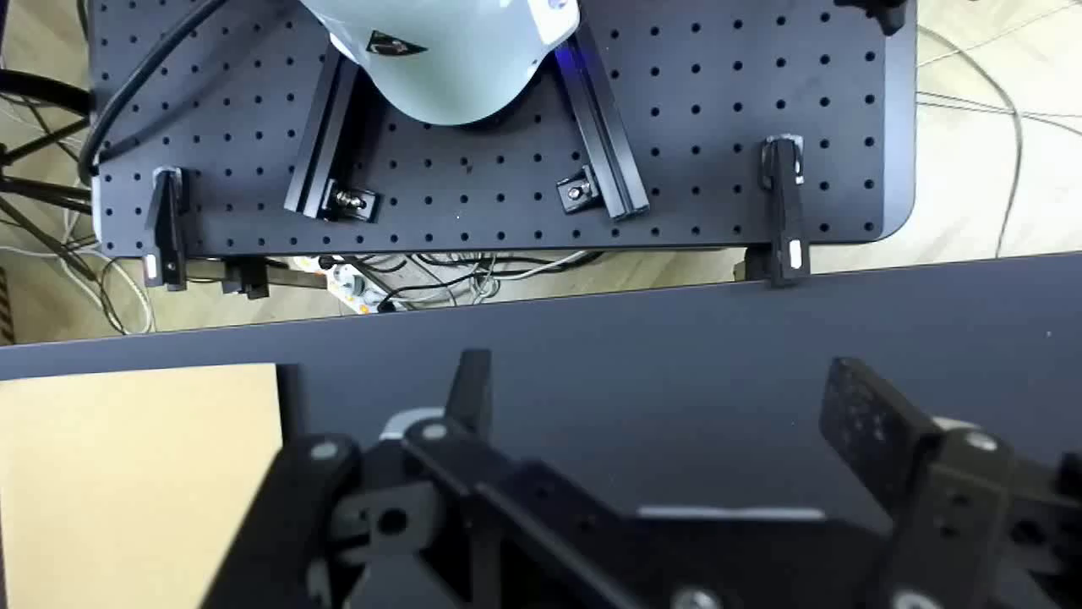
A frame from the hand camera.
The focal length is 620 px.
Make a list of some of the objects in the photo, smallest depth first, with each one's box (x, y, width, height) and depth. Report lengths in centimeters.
black clamp: [746, 134, 64, 153]; 43.2 cm
black clamp: [555, 19, 95, 201]; 46.4 cm
black clamp: [143, 167, 46, 124]; 52.6 cm
yellow paper sheet: [0, 365, 281, 244]; 56.2 cm
black clamp: [221, 257, 48, 43]; 60.6 cm

